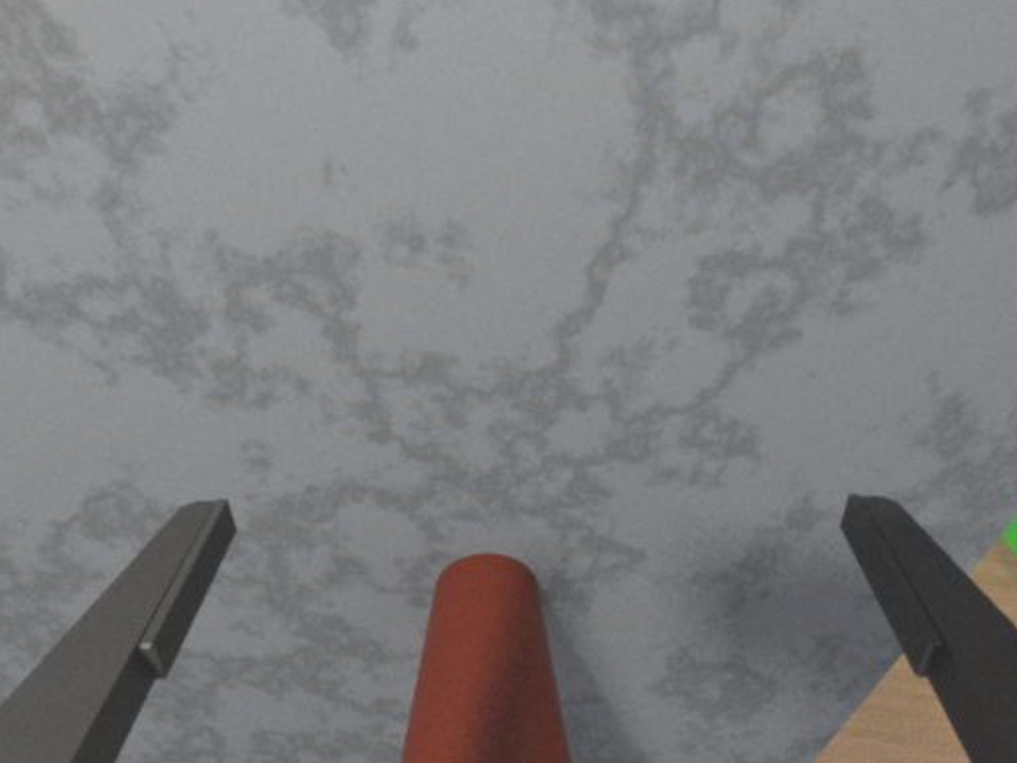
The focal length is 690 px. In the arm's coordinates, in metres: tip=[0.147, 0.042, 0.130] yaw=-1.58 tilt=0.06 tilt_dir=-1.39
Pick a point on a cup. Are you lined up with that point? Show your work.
Cup: at (485, 679)
Where the gripper would land: (508, 185)
Gap right in the image ≈ -0.015 m
Gap up in the image ≈ -0.166 m
Image right, in the arm's axes = (cos(yaw), sin(yaw)) = (cos(-1.58), sin(-1.58)) = (-0.009, -1.000)
Image up, in the arm's axes = (-sin(yaw), cos(yaw)) = (1.000, -0.009)
Move = gap right · image right + gap up · image up = -0.015 · (-0.009, -1.000) + (-0.166) · (1.000, -0.009) = (-0.166, 0.016) m
Target = tip + move = (0.147, 0.042) + (-0.166, 0.016) = (-0.019, 0.058) m
Distance to move = √((-0.166)² + 0.016²) = 0.167 m
Lined up (within 0.02 m)? 0.167 ≥ 0.02, so no
